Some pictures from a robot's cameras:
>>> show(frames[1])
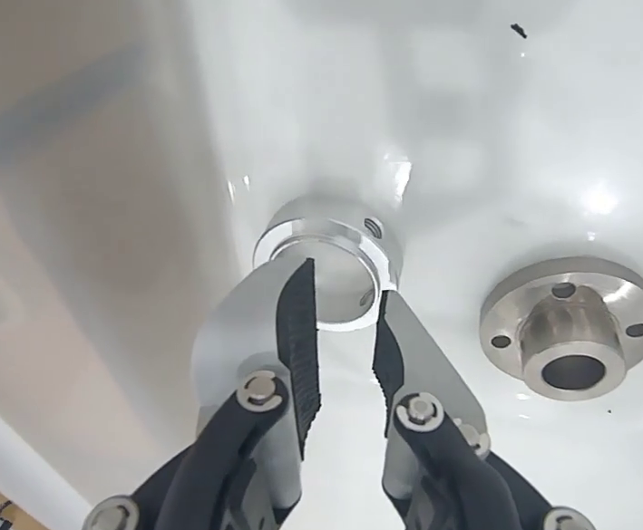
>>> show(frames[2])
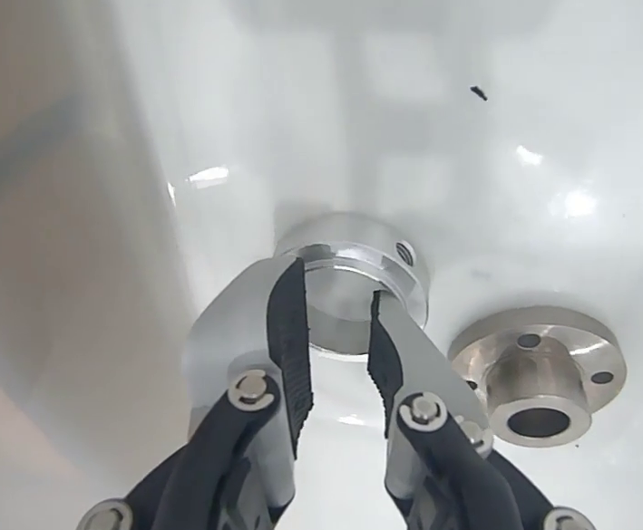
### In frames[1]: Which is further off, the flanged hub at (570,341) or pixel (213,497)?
flanged hub at (570,341)

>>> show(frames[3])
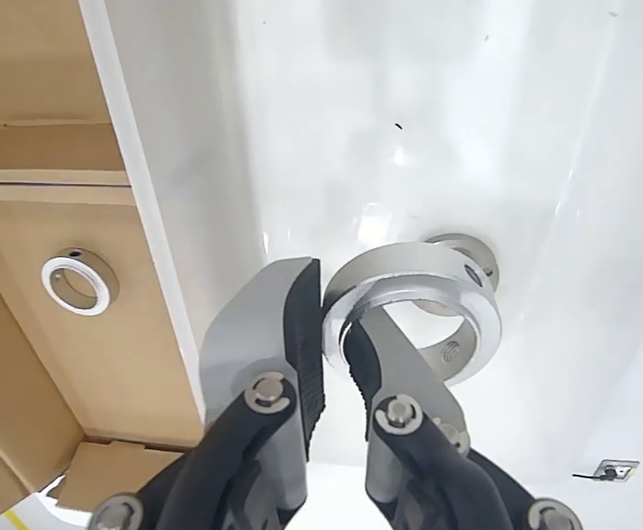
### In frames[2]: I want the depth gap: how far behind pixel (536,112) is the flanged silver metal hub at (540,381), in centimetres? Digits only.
2.6

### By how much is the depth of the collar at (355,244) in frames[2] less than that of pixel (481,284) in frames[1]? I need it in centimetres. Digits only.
2.8

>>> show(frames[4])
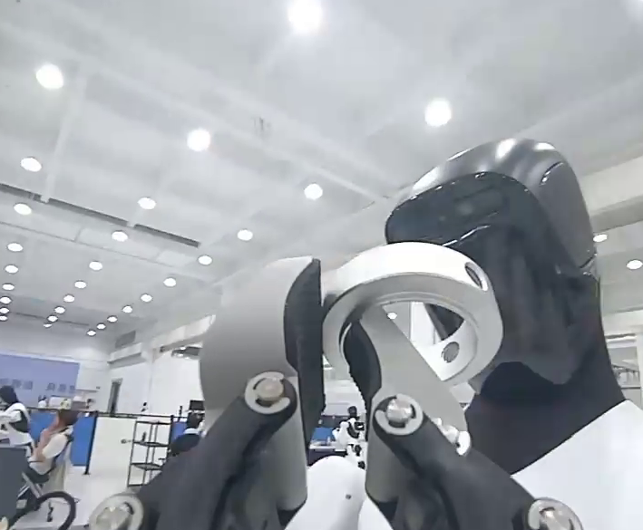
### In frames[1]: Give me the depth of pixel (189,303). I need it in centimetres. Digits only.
15.4

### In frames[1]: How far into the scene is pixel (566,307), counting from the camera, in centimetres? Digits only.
12.9

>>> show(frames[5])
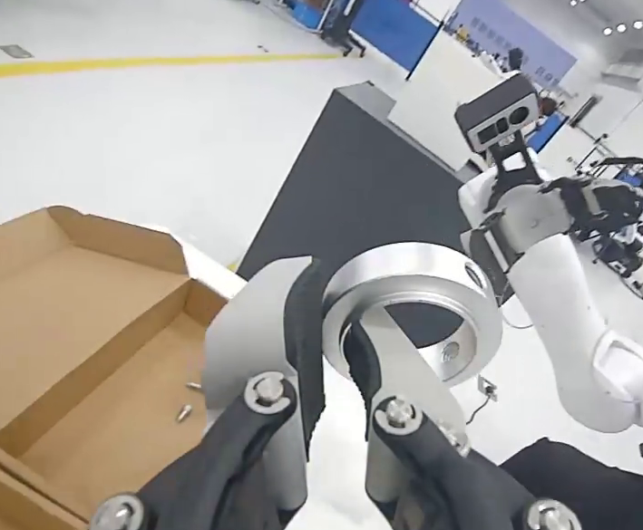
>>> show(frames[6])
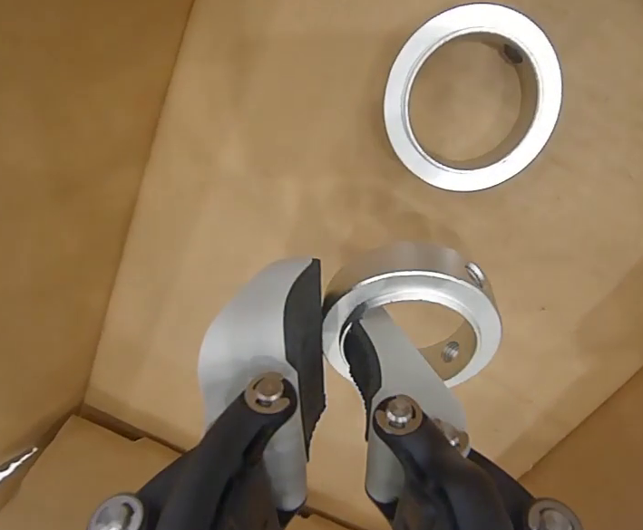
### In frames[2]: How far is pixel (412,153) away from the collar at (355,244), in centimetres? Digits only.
2.8

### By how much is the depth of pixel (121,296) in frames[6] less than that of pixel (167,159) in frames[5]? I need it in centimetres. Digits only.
217.9

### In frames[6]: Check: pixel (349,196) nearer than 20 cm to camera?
Yes

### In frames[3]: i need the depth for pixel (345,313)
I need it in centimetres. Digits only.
11.9

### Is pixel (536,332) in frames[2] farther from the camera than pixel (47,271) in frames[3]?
No

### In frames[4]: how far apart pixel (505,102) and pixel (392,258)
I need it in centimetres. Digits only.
451.1

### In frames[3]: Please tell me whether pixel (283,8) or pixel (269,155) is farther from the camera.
pixel (269,155)

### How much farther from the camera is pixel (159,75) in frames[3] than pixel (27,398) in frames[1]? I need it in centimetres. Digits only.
8.2

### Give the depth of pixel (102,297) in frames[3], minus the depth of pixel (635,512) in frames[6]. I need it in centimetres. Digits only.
17.3

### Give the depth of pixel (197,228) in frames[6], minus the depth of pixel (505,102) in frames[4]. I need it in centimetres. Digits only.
-386.5

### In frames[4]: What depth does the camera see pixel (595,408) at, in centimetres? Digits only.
34.8

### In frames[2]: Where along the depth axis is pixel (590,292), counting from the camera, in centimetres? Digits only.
12.3

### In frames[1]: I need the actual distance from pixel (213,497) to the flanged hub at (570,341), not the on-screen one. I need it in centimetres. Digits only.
10.8

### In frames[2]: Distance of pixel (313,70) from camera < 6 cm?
No

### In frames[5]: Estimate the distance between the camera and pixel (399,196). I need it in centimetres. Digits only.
121.0

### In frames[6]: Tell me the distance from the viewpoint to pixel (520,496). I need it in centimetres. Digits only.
7.4

